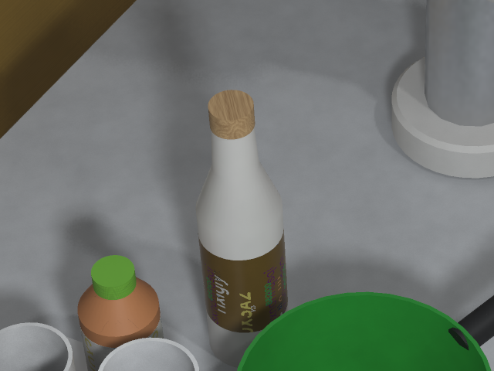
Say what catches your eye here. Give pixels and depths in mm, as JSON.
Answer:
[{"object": "bottle", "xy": [239, 233], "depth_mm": 1215}]

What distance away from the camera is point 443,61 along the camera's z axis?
140.1 centimetres

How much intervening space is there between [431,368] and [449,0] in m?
0.288

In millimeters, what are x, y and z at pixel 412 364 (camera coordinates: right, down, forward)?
(116, 126, 1261)

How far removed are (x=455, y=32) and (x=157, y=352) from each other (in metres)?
0.353

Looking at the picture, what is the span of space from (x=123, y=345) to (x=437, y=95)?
1.207 ft

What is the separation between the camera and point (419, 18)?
1592 mm

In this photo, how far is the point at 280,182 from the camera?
4.759 feet

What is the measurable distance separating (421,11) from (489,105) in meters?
0.202

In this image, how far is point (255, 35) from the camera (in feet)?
5.207

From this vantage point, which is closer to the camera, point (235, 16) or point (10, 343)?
point (10, 343)

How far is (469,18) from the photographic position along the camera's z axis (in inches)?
53.51

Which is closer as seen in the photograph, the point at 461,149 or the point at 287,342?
the point at 287,342

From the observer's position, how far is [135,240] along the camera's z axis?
4.633 feet

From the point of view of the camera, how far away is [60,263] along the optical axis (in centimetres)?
139.8

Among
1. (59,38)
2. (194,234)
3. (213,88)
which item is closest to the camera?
(194,234)

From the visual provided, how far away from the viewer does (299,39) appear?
5.181ft

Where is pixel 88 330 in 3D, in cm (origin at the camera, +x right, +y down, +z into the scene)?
(-11.0, 10.0, 123.9)
